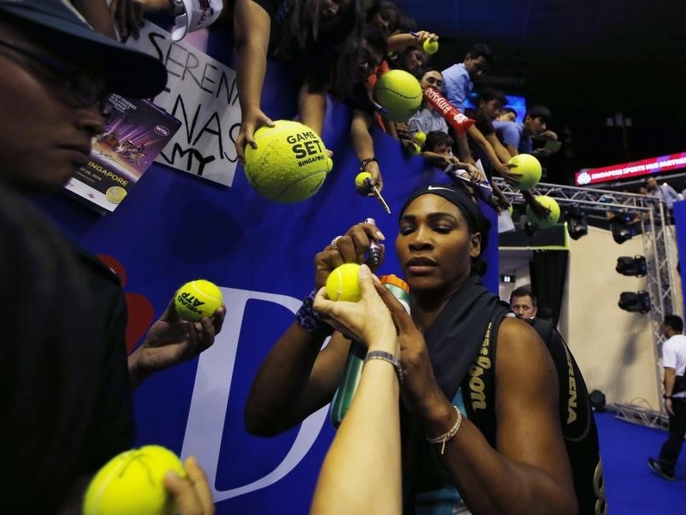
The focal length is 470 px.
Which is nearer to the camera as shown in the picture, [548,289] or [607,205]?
[607,205]

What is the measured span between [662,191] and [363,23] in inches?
349

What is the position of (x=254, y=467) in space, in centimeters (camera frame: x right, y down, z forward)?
(-33, 78, 174)

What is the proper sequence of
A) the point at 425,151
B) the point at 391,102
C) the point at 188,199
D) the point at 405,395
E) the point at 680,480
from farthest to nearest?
the point at 680,480 > the point at 425,151 > the point at 391,102 > the point at 188,199 > the point at 405,395

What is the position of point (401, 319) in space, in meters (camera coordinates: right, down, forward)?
(0.10, 0.11, 0.82)

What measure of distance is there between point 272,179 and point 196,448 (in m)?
0.92

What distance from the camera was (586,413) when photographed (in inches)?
42.8

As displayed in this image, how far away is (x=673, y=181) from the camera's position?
1184 centimetres

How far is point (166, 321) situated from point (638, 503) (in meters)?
4.50

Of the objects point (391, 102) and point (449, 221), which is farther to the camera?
point (391, 102)

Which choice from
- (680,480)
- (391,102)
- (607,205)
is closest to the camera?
(391,102)

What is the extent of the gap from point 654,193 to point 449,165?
299 inches

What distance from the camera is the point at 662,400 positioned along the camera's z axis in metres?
8.19

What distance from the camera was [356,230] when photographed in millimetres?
1103

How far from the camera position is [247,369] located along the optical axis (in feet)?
5.76

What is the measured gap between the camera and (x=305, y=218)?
6.83 feet

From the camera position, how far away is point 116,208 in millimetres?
1361

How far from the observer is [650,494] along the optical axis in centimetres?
424

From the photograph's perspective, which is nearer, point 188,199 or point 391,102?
point 188,199

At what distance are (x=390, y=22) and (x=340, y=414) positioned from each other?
2502mm

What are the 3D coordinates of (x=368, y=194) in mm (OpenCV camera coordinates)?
(118, -297, 2221)

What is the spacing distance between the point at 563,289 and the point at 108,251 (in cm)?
1065

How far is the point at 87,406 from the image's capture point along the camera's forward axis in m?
0.33
